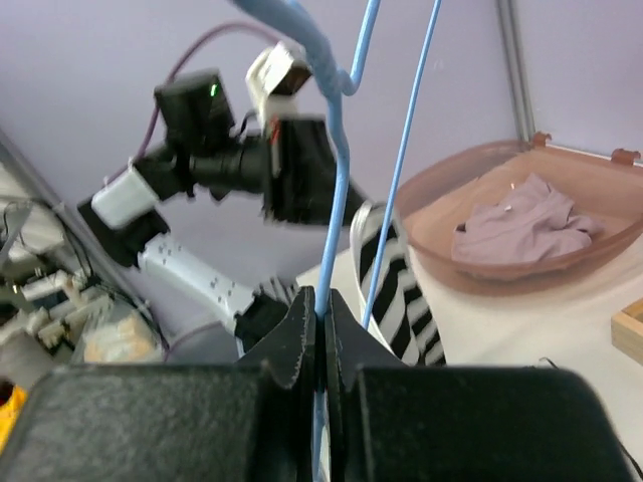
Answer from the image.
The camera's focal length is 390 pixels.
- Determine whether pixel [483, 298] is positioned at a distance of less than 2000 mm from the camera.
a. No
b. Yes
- b.
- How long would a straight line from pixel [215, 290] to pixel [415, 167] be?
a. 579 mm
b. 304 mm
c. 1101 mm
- a.
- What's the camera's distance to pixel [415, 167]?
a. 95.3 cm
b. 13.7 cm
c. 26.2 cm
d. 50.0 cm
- a.
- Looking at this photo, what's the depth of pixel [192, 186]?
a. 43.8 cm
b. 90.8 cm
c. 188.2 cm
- a.
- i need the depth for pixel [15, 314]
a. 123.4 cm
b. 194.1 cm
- a.
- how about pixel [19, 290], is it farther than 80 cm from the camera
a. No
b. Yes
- b.
